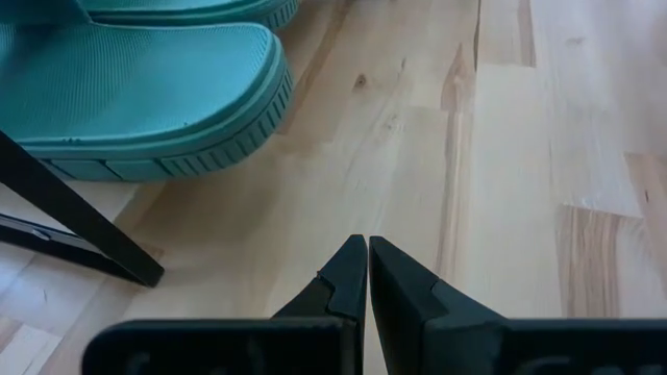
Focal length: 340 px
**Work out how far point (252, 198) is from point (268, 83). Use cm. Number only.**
8.9

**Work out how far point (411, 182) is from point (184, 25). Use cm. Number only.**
13.1

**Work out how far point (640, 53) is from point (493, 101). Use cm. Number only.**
11.0

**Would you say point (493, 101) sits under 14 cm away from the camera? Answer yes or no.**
No

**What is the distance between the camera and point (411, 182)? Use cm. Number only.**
18.1

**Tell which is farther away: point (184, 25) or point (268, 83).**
point (184, 25)

